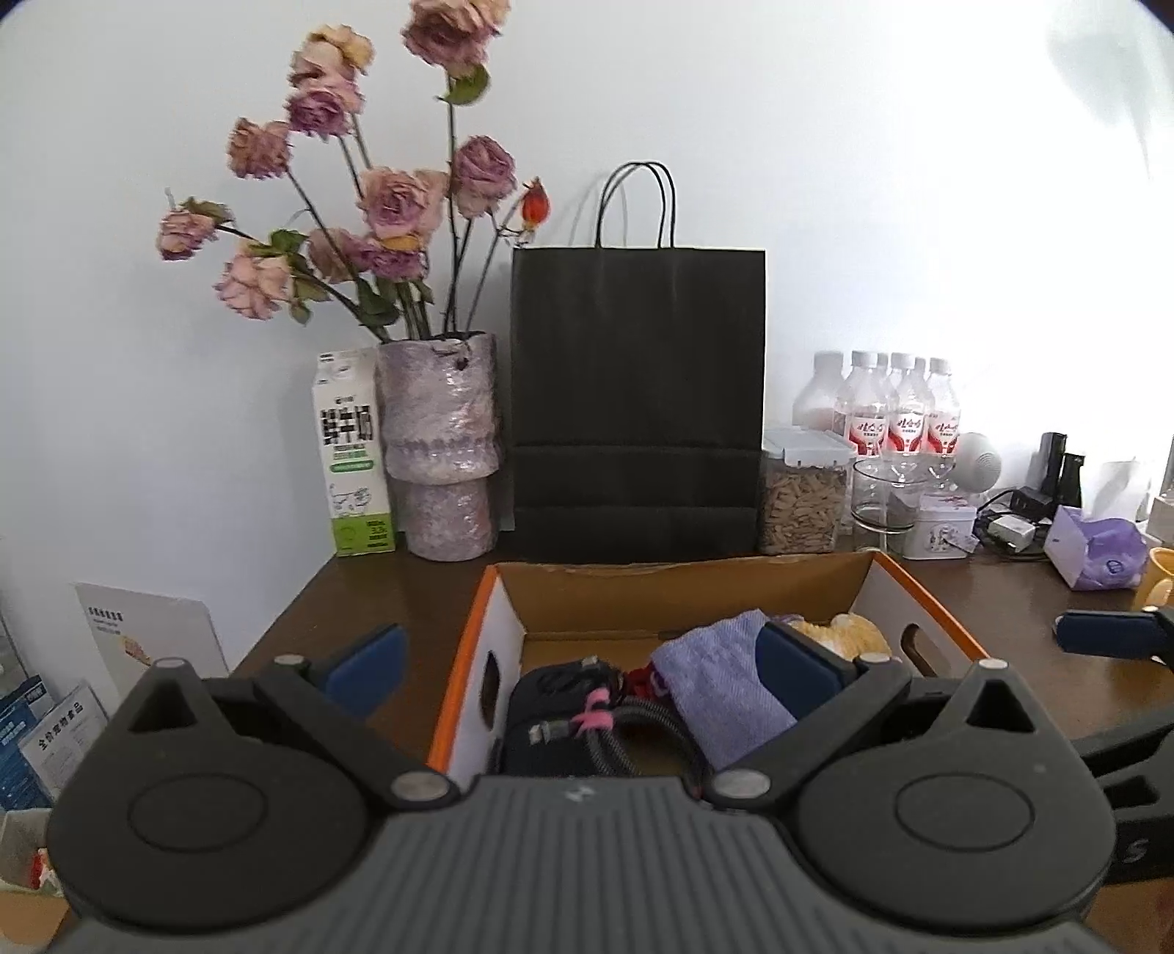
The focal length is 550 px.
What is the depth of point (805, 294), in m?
0.59
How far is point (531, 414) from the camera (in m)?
0.54
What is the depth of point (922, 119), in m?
0.50
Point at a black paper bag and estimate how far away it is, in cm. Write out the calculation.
Location: (637, 349)
Edges: (512, 362), (763, 362)
Span in pixels = 763 - 512 = 251 px
Real span: about 24.8 cm
Depth = focal length * real span / span in pixels = 550 * 24.8 / 251 = 54.3 cm
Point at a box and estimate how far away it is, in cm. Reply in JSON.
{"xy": [532, 614], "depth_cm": 44.0}
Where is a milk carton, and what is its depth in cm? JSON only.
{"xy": [344, 382], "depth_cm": 55.0}
